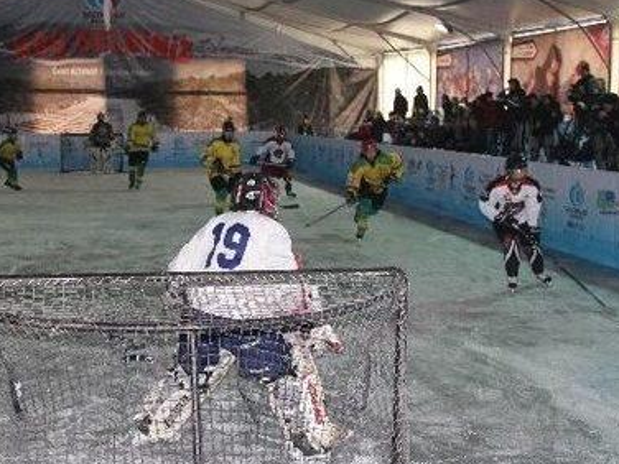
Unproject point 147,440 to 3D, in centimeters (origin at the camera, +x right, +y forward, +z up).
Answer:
(-98, 478, -126)

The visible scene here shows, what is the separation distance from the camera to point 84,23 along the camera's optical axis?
29.0 meters

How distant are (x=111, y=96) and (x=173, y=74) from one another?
250cm

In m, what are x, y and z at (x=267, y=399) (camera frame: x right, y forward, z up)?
(-0.27, 5.11, -1.07)

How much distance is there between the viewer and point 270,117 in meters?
31.1

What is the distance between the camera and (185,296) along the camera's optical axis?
438 centimetres

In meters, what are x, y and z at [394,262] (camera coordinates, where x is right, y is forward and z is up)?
(1.19, 11.54, -0.43)

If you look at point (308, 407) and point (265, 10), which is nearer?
point (308, 407)

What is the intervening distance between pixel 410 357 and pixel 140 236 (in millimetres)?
7386

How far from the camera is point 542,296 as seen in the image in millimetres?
9426

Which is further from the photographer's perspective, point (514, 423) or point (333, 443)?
point (514, 423)

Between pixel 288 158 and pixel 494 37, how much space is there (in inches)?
326

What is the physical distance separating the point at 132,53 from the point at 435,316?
77.0 feet

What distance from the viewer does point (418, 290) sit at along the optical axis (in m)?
9.69

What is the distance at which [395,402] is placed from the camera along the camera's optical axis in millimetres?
3817

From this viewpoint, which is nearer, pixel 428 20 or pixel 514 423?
pixel 514 423

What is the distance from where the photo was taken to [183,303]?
14.1ft

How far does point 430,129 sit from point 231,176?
689 centimetres

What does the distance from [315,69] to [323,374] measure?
2584 cm

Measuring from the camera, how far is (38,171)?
27007 mm

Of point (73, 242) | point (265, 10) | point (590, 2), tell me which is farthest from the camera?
point (265, 10)

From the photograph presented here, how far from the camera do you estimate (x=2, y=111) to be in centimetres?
2828

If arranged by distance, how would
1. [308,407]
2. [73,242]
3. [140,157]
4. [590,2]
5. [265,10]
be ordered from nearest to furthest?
[308,407] < [73,242] < [590,2] < [140,157] < [265,10]
